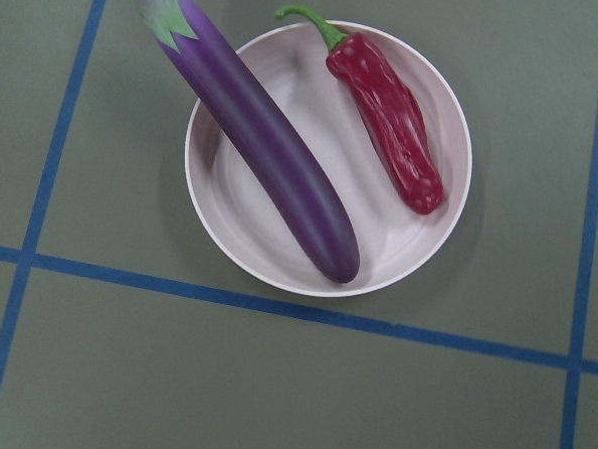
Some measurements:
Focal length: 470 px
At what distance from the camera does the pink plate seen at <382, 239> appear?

33.9 cm.

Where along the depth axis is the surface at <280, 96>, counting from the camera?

35.1 cm.

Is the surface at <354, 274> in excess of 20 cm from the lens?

Yes.

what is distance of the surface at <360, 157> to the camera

34.9 cm.

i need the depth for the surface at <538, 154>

36.0 cm.

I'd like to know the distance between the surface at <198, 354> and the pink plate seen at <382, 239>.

15.6 cm.

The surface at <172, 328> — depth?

33.4 cm.

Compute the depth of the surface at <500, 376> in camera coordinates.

33.8 cm.

